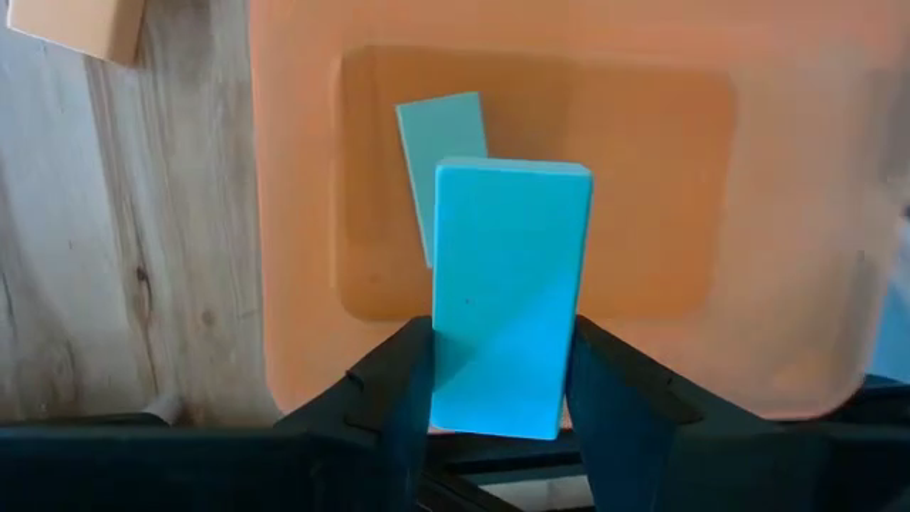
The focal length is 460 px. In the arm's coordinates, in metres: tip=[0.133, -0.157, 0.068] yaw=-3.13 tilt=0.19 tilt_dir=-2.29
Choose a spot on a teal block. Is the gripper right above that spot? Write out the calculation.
Teal block: at (506, 290)
Spot straight below the gripper: (501, 340)
Gap right in the image: about -0.003 m
Gap up in the image: about 0.017 m
Image right, in the arm's axes = (cos(yaw), sin(yaw)) = (cos(-3.13), sin(-3.13)) = (-1.000, -0.012)
Image up, in the arm's axes = (-sin(yaw), cos(yaw)) = (0.012, -1.000)
Move = gap right * image right + gap up * image up = -0.003 * (-1.000, -0.012) + 0.017 * (0.012, -1.000) = (0.003, -0.017) m
Target = tip + move = (0.133, -0.157) + (0.003, -0.017) = (0.136, -0.174) m
Distance to move = sqrt(0.003^2 + (-0.017)^2) = 0.017 m
Lined up (within 0.02 m)? 0.017 < 0.02, so yes
